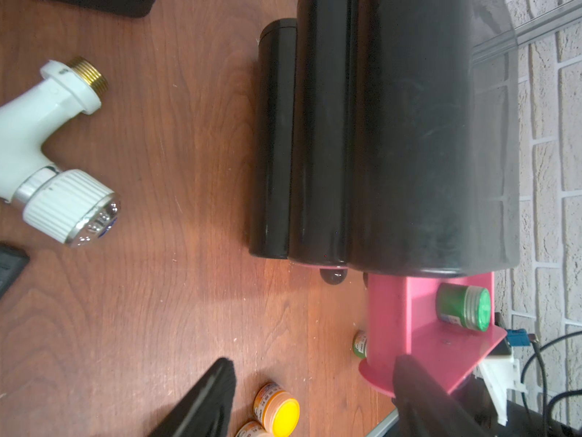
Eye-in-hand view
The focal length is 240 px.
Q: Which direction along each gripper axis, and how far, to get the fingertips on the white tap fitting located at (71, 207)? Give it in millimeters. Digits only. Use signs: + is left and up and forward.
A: [132, 37, 58]
